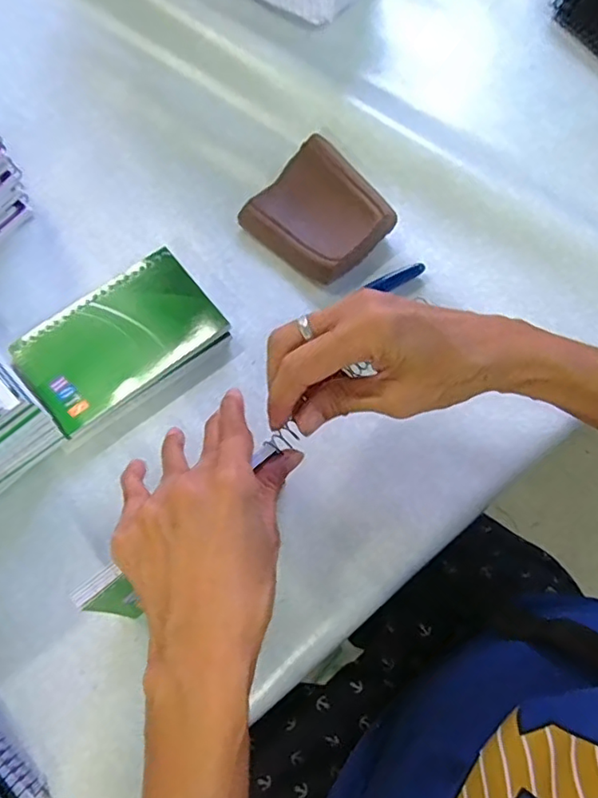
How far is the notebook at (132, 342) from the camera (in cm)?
39.7
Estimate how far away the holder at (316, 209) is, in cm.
42.2
